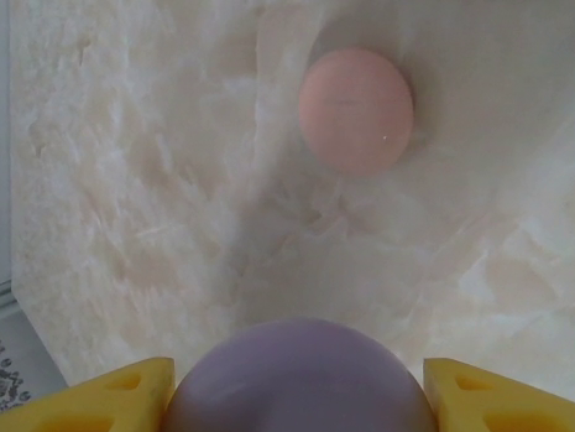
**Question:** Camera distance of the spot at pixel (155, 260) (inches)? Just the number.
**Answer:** 14.6

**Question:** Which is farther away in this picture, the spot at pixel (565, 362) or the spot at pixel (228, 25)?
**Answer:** spot at pixel (228, 25)

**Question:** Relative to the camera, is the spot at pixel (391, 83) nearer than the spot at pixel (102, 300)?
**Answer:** yes

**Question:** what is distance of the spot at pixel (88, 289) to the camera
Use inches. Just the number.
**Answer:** 19.4

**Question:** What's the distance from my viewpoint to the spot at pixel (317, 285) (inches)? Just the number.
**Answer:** 10.0

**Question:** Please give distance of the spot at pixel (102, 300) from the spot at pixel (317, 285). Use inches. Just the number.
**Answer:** 11.9

